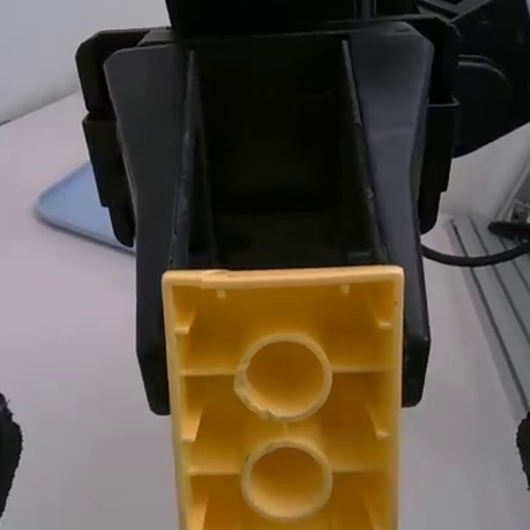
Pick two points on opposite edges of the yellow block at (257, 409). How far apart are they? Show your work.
Physical span ~ 3.1 cm
Endpoints: (171, 409), (399, 409)
Apparent span = 399 - 171 = 228 px
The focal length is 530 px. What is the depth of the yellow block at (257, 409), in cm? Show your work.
Distance from the camera = focal length * physical span / apparent span = 530 * 3.1 / 228 = 7.2 cm
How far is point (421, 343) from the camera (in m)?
0.076
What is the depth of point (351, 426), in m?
0.076
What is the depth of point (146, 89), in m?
0.110
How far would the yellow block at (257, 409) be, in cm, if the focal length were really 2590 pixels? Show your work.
Distance from the camera = focal length * physical span / apparent span = 2590 * 3.1 / 228 = 35.2 cm
